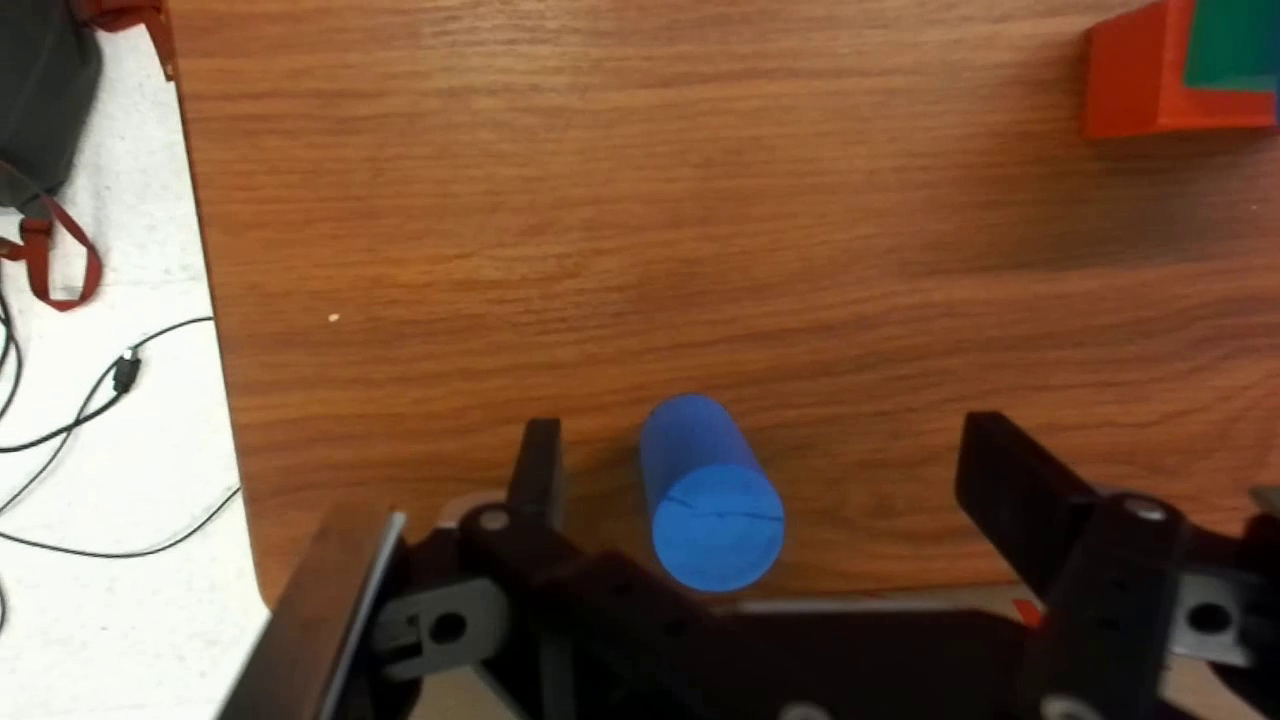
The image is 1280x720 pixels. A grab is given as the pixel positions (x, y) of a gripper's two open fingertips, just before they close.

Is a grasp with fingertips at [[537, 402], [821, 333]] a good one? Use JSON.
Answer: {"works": false, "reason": "slips"}

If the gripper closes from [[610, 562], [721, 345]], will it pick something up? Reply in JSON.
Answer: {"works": true}

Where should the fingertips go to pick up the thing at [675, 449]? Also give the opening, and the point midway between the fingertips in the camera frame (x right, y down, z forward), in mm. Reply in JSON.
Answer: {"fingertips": [[609, 509], [799, 449]], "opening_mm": 49, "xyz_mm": [16, 29, 182]}

